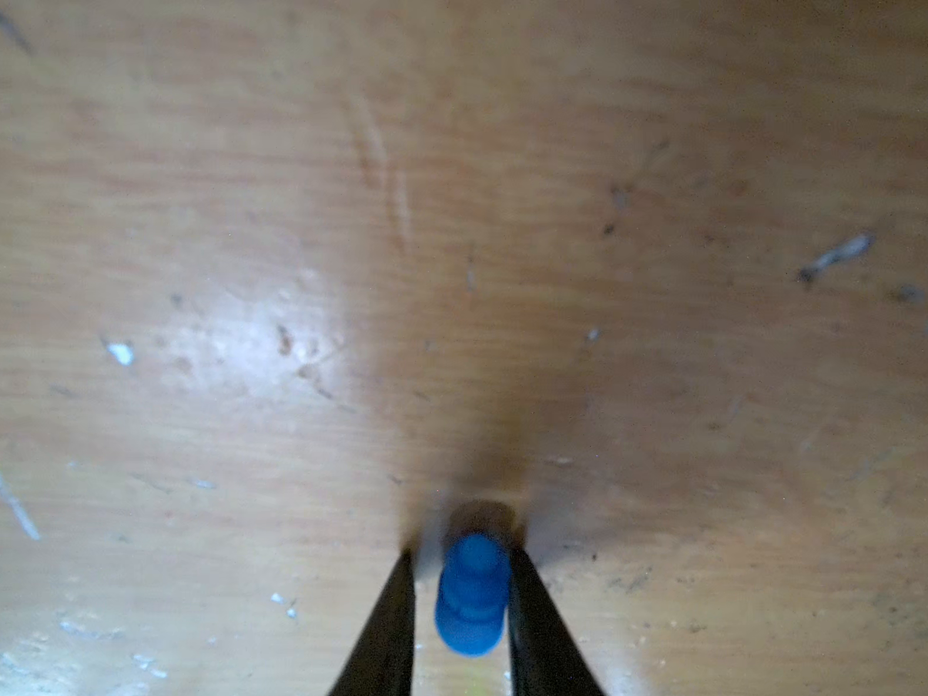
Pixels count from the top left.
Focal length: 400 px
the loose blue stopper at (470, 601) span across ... 0.6 in
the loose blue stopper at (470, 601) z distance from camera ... 3.0 in
